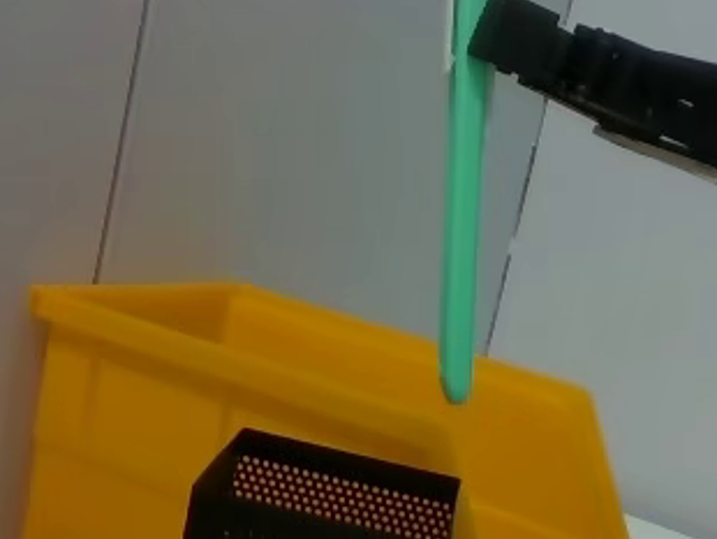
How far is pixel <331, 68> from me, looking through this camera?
About 68.9cm.

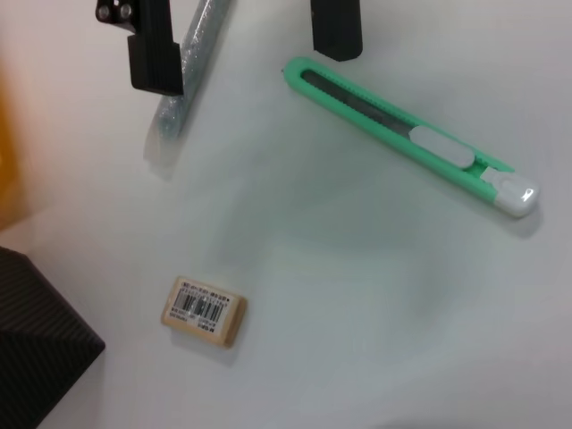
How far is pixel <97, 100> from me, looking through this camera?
About 30.3cm.

